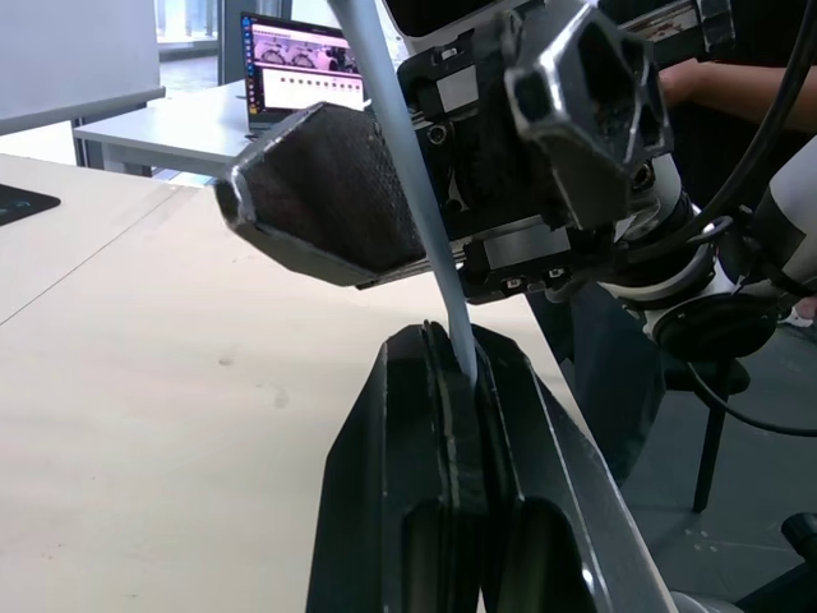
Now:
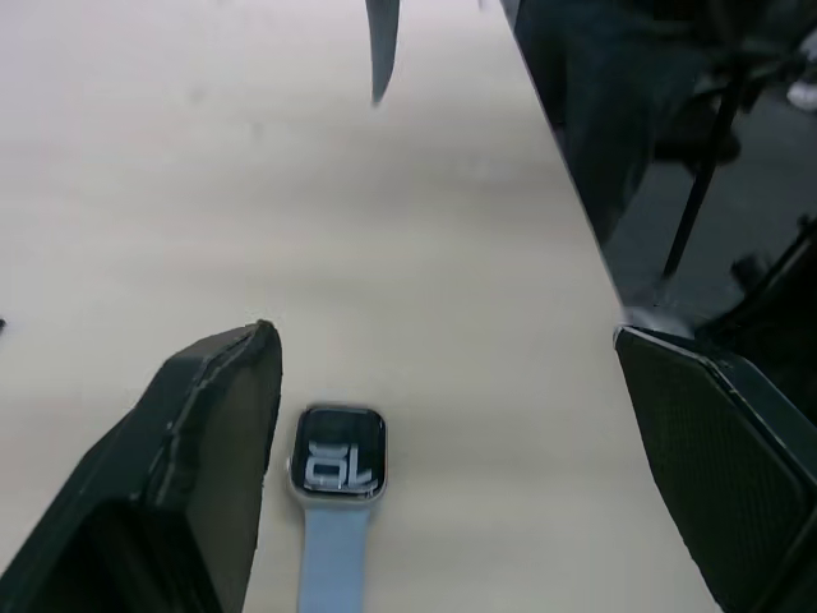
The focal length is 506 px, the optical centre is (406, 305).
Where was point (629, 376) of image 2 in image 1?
on the gripper
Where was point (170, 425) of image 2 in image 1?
on the gripper
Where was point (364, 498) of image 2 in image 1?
out of view
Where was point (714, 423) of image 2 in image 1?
on the gripper
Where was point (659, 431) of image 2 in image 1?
on the gripper
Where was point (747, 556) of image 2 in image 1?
on the gripper
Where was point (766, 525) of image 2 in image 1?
on the gripper
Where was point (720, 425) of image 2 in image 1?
on the gripper
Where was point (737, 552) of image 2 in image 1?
on the gripper
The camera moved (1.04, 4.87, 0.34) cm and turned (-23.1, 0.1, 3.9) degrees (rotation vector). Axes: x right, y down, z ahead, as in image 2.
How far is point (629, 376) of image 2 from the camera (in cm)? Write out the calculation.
Match in image 1: it moves with the camera, so can't triangulate
Depth ≈ 9.7 cm
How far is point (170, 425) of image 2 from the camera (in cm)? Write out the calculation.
Match in image 1: it moves with the camera, so can't triangulate
Depth ≈ 6.0 cm
